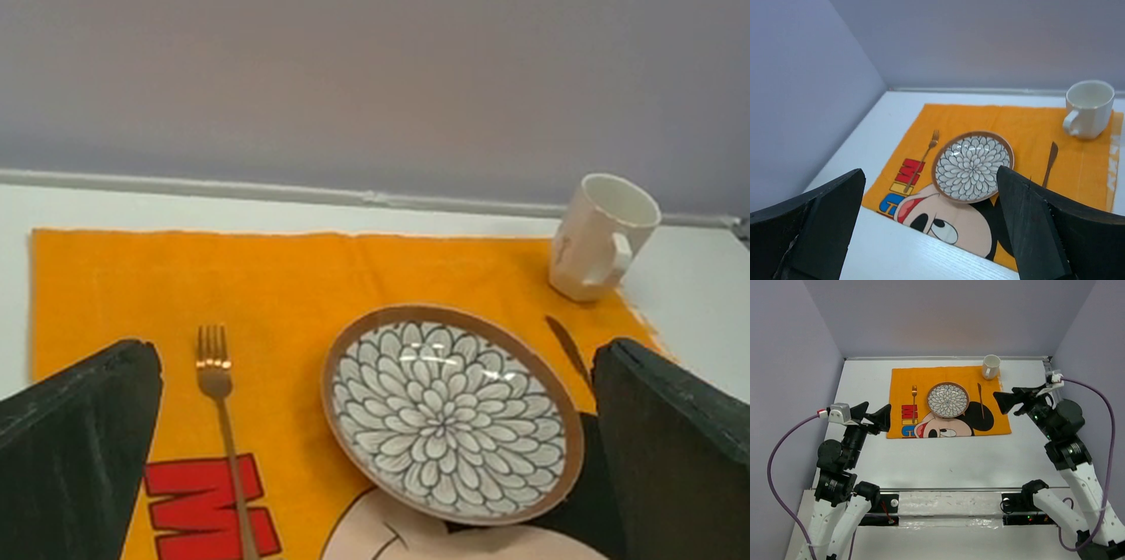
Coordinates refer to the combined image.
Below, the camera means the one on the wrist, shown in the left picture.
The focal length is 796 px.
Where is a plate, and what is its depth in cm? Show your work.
Position in the image: (451, 414)
Edge pixels: (330, 356), (576, 477)
Size in the image = sqrt((576 - 330)^2 + (477 - 356)^2) = 274 px
Actual size ≈ 20.3 cm
Distance from the camera = focal length * actual size / size in the image = 796 * 20.3 / 274 = 59.0 cm
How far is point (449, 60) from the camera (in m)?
0.770
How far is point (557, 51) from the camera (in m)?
0.800
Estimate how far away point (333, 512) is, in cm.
52.5
